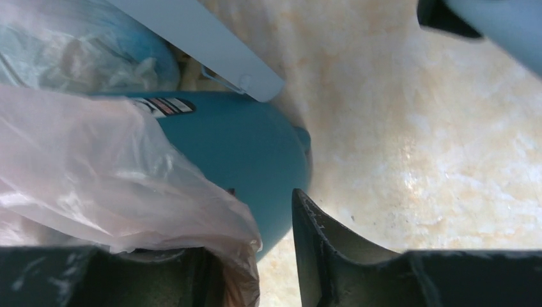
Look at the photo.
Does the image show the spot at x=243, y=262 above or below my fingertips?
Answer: In the image, the spot at x=243, y=262 is below the fingertips.
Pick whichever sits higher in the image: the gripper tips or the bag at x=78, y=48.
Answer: The bag at x=78, y=48 is higher in the image.
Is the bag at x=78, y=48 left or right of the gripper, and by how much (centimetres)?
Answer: Probably 19.3 centimetres left.
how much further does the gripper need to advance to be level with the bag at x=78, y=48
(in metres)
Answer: Close to 0.184 metres.
